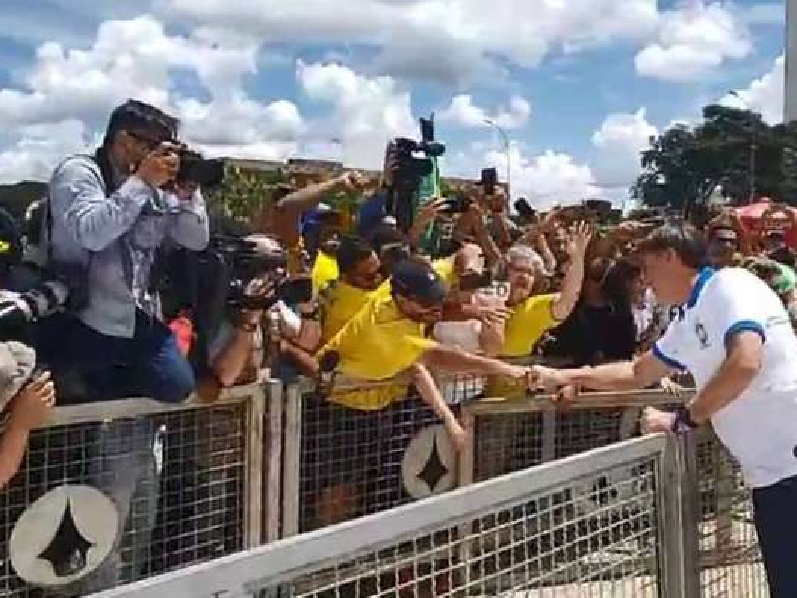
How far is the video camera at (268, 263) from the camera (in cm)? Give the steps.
Edges: (215, 239), (309, 298)
True size ≈ 42.5 cm
Size in the image = √((309 - 215)² + (298 - 239)²) = 111 px
Focal length ≈ 1200 px
Distance = focal length · true size / size in the image = 1200 · 42.5 / 111 = 459.5 cm
